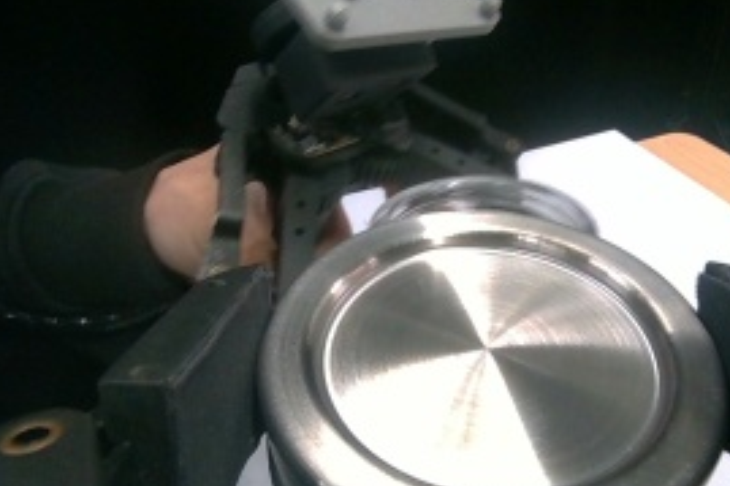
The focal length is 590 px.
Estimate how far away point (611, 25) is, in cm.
113.6
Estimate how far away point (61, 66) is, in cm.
69.6
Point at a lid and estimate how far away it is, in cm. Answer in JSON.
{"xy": [492, 384], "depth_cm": 8.2}
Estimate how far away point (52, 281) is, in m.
0.256
